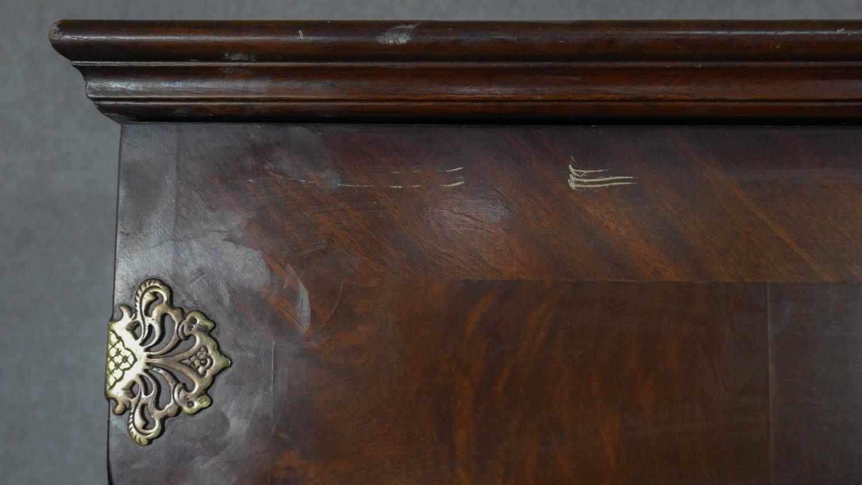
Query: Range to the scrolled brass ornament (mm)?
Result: 444 millimeters
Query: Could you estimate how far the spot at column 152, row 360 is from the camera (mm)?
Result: 444 millimeters
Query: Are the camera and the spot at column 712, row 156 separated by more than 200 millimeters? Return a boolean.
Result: true
